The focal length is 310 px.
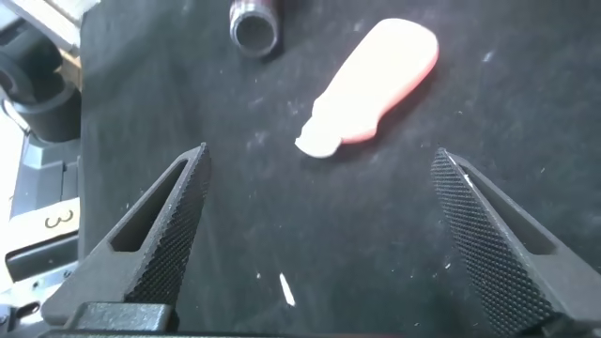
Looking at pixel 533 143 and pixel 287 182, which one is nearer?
pixel 533 143

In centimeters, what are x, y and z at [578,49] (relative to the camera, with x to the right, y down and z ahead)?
(17.6, -7.7, 18.9)

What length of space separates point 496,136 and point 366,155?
81mm

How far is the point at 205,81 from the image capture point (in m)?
0.342

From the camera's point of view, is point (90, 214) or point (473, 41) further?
point (90, 214)

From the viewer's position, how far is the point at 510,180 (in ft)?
0.570

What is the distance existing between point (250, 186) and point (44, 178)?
1.228ft

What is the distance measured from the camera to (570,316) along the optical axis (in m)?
0.064

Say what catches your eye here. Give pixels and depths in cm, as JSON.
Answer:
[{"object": "pink squeeze bottle", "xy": [379, 80], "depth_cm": 21.6}]

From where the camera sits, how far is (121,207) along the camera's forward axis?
30.9 cm

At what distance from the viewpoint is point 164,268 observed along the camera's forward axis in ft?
0.266

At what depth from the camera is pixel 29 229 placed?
378mm

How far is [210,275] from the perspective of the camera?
0.758 feet

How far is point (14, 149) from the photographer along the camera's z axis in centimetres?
46.0

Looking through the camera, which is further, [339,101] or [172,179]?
[339,101]

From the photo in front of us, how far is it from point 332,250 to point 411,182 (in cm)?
6.7

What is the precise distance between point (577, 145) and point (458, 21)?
127 mm

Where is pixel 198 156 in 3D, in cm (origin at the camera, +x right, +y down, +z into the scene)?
(-3.6, -0.6, 11.0)
